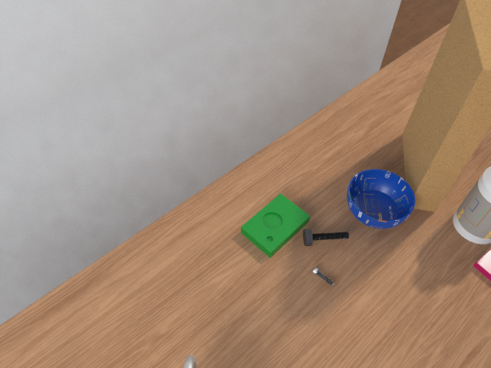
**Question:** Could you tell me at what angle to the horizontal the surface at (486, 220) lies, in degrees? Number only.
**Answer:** 90

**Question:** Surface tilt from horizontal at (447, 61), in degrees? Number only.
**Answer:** 90

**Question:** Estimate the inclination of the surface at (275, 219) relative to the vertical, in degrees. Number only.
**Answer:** 89

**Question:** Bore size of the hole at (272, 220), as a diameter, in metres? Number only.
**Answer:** 0.029

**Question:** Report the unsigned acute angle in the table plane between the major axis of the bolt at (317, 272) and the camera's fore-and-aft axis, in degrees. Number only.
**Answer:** 50

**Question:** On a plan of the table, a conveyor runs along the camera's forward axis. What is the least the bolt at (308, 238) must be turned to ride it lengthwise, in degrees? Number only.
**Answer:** 85

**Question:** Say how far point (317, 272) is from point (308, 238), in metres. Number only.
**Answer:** 0.047

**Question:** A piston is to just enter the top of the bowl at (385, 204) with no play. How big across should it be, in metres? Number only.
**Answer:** 0.090

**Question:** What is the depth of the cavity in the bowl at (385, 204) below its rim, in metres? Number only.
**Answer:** 0.034

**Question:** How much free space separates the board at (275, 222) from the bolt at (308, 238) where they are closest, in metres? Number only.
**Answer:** 0.007

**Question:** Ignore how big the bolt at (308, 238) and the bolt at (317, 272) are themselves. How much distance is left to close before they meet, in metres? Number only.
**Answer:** 0.032

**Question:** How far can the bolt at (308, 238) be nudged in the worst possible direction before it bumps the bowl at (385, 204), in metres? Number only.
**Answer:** 0.024

